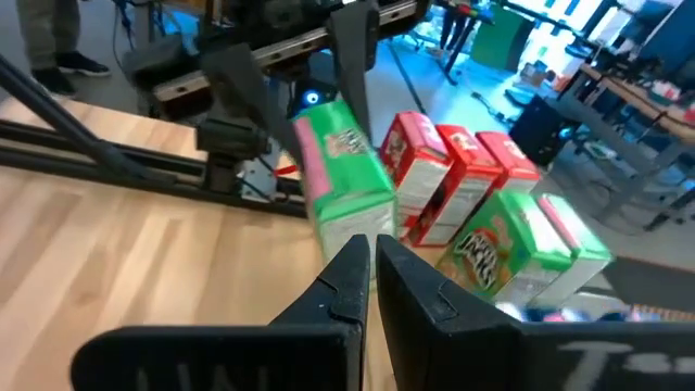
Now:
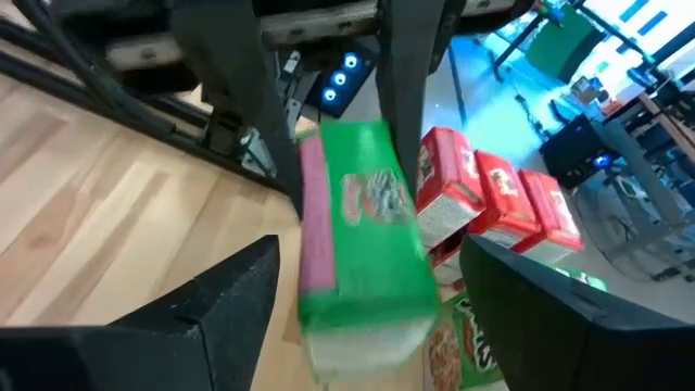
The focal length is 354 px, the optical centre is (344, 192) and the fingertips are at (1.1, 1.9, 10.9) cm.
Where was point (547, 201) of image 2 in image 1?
[503, 149]
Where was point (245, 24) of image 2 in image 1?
[246, 56]
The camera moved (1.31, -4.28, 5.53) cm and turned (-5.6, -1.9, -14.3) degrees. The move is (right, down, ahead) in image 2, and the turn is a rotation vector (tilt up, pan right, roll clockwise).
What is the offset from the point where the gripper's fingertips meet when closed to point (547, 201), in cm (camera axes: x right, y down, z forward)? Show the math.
Same point in image 1: (503, 149)
Lens distortion: small
Without the rotation = (503, 149) rotated by (5.6, 1.9, 14.3) degrees = (529, 156)
Parallax in y = 156 - 201 = -45 px
Pixels from centre = 156 - 192 = -36 px
Depth = (focal length · move down - pixels from centre · move ahead) / parallax = (354 · (-4.28) - (-36) · 5.53) / (-45) = (-1515.12 - (-199.08)) / (-45) = -1316.04 / (-45) = 29.2 cm
Right of the camera ≈ 16.9 cm
Down from the camera ≈ 0.8 cm
Offset = (right, down, depth) - fingertips = (16.9, 0.8, 29.2) - (1.1, 1.9, 10.9) = (15.8, -1.1, 18.3) cm
If I closed now, would that point be between the fingertips? no
